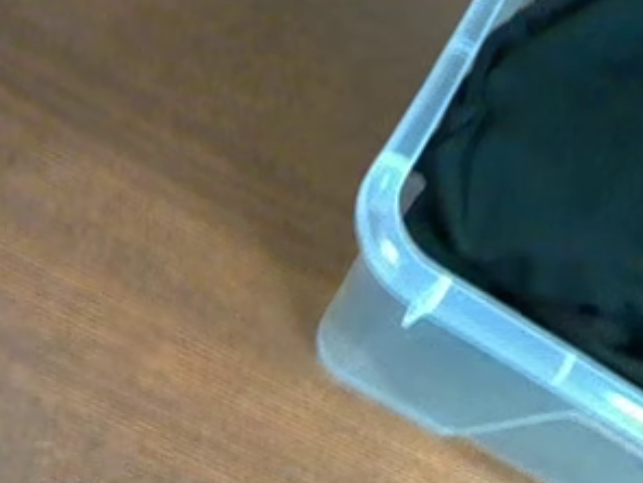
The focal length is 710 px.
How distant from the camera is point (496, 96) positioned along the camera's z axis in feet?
0.758

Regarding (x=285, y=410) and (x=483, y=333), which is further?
(x=285, y=410)

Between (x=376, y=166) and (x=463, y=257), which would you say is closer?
(x=376, y=166)

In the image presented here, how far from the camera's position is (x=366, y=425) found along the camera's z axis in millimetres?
306

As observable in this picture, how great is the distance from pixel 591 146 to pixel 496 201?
0.145 ft

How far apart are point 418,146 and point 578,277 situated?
66 millimetres

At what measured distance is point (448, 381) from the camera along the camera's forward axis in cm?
25.1

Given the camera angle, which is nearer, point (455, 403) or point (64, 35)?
point (455, 403)

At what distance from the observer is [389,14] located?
0.414m

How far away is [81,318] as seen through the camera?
29.7 cm

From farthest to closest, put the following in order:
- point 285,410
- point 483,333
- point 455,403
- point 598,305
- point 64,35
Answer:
point 64,35, point 285,410, point 455,403, point 598,305, point 483,333

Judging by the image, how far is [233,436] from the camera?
11.47 inches

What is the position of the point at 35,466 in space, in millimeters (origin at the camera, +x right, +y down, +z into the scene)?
(-100, 81, 270)

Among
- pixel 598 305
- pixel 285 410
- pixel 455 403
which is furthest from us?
pixel 285 410

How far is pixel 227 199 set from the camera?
33.6cm

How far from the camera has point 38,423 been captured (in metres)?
0.277

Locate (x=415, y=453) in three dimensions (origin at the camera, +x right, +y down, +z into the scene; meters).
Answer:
(0.042, 0.094, 0.306)

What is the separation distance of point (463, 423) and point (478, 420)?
14mm

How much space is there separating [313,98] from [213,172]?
0.231 ft

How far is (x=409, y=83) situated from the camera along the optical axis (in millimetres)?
397

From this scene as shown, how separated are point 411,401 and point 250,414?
0.066 m

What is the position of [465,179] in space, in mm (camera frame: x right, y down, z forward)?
(46, -20, 222)

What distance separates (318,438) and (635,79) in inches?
7.62
